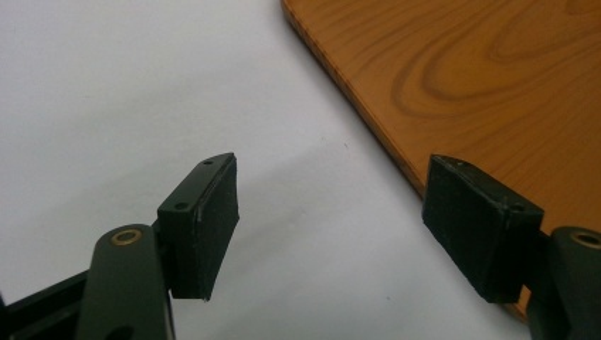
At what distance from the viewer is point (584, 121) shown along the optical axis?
0.212 m

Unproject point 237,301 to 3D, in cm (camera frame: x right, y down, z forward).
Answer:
(-2.8, 5.8, 13.6)

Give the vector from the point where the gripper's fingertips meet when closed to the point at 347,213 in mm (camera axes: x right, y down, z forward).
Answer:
(15, 20, 48)

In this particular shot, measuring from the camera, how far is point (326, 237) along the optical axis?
15.3cm

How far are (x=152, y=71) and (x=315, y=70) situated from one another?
0.094 meters

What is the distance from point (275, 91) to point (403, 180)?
8.9cm

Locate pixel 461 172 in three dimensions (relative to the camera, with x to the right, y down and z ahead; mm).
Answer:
(46, 1, 88)

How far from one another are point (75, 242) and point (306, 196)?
0.107 meters

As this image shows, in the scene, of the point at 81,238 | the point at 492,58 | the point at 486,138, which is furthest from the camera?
the point at 492,58

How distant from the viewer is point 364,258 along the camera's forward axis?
153 millimetres

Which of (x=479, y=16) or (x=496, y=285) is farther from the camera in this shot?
(x=479, y=16)

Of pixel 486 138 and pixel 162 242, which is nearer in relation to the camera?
pixel 162 242

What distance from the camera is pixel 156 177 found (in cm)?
15.0

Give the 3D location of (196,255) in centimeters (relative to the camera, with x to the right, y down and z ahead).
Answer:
(-2.4, 2.0, 7.1)

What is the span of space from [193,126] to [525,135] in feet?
0.672

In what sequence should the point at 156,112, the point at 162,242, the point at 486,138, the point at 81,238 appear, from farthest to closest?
the point at 486,138 → the point at 156,112 → the point at 81,238 → the point at 162,242

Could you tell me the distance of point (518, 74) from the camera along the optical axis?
0.712ft

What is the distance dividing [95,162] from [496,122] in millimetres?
233

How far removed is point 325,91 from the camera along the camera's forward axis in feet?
0.608

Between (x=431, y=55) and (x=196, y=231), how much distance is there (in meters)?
0.200

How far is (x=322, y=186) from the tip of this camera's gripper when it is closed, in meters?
0.052

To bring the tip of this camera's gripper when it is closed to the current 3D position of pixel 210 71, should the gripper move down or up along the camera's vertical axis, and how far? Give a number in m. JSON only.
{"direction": "up", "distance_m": 0.059}

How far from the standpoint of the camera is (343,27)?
0.203 metres

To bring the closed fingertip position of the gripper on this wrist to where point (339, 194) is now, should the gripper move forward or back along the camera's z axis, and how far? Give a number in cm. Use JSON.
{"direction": "forward", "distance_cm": 5.1}

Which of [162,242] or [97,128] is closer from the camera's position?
[162,242]

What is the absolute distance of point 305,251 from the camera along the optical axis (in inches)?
5.87

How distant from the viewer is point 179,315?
0.130 m
